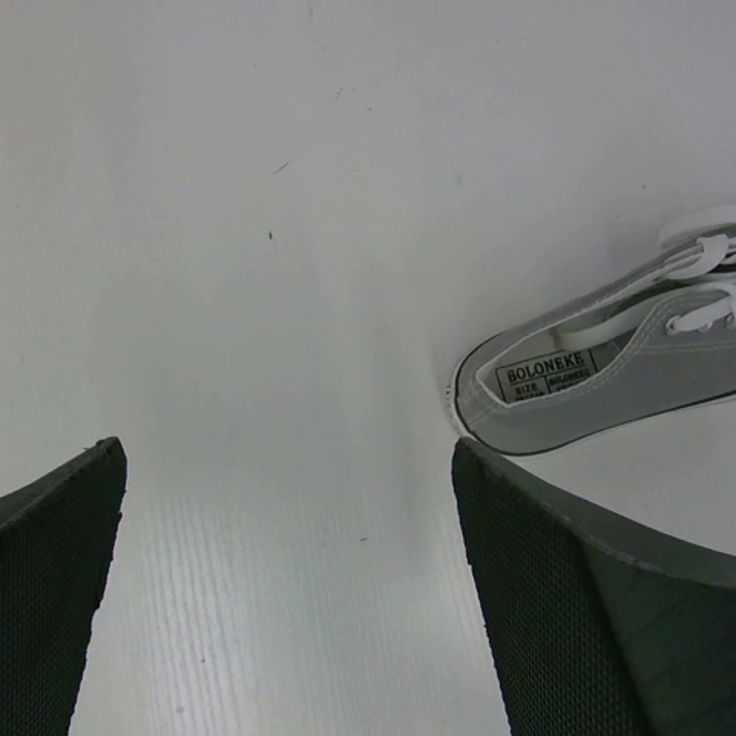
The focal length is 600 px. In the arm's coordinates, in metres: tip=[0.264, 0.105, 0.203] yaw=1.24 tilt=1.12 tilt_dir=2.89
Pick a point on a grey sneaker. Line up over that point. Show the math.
Grey sneaker: pixel (683, 333)
Where the gripper would land: (349, 490)
Offset right in the picture ≈ 0.156 m
Offset up in the picture ≈ 0.061 m
Picture right, in the arm's axes = (cos(yaw), sin(yaw)) = (cos(1.24), sin(1.24)) = (0.325, 0.946)
Picture up, in the arm's axes = (-sin(yaw), cos(yaw)) = (-0.946, 0.325)
Move = offset right × picture right + offset up × picture up = 0.156 × (0.325, 0.946) + 0.061 × (-0.946, 0.325) = (-0.007, 0.167) m
New position = tip + move = (0.264, 0.105) + (-0.007, 0.167) = (0.257, 0.272) m
Distance to move = √((-0.007)² + 0.167²) = 0.167 m
Lined up already (within 0.02 m)? 0.167 ≥ 0.02, so no
